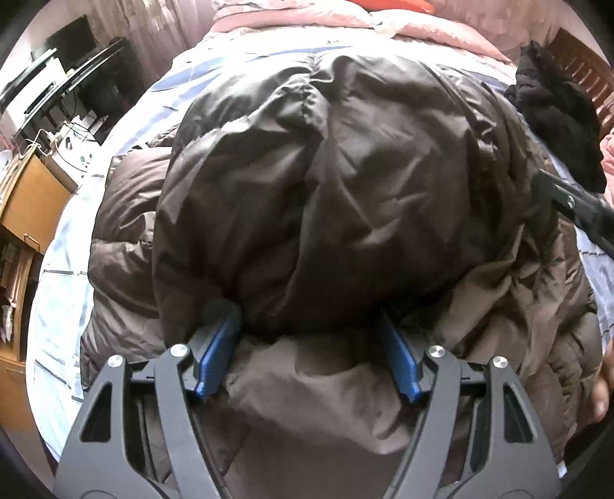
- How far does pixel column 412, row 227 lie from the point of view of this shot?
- Estimated at 8.2 cm.
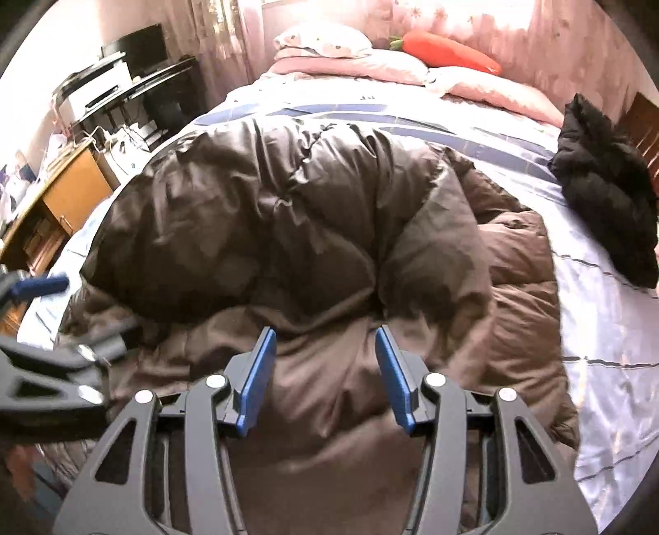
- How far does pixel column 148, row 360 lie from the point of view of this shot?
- Estimated at 11.5 cm.
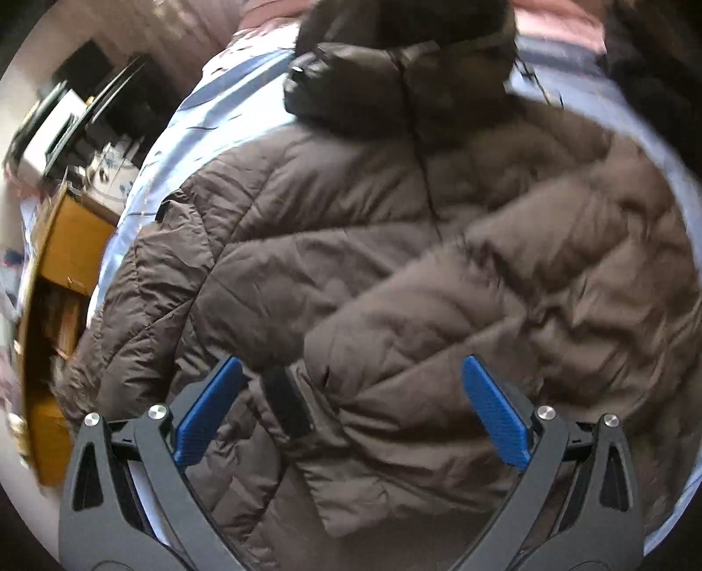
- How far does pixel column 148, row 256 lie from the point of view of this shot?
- Estimated at 22.7 cm.
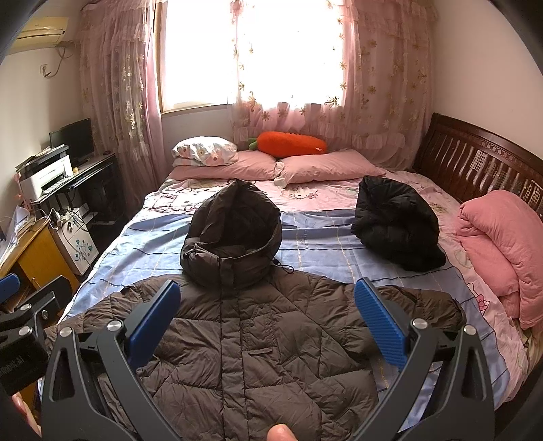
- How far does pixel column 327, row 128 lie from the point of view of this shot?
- Estimated at 138.6 cm.
